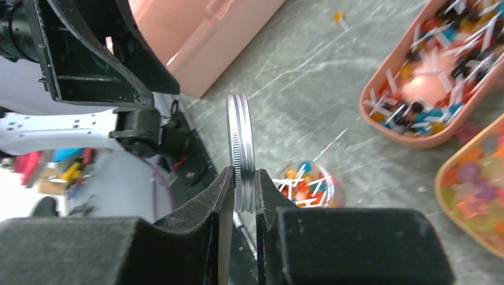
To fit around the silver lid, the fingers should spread 0.5 inches.
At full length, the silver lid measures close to 2.8 inches.
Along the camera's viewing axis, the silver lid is 5.6 inches out.
